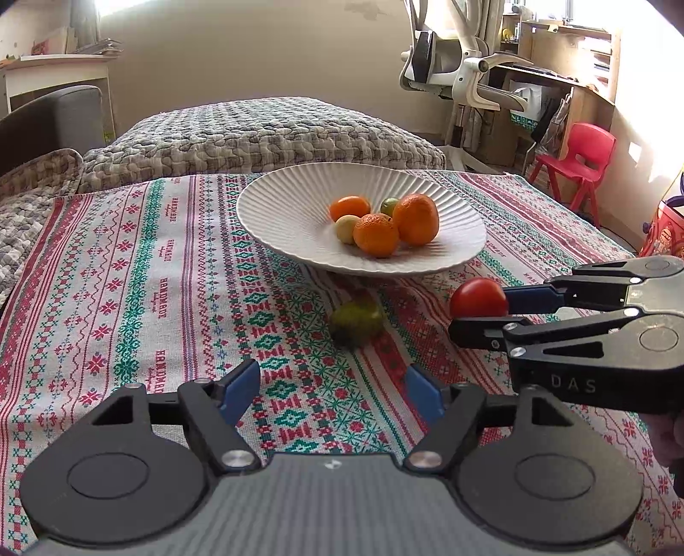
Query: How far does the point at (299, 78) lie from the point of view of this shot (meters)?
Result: 1.566 m
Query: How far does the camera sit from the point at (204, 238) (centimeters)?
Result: 27.5 cm
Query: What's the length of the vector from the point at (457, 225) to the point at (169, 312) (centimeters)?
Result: 24.3 cm
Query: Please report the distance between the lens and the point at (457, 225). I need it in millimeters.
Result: 263 mm
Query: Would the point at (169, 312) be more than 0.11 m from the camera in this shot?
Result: yes
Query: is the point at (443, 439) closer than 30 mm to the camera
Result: no
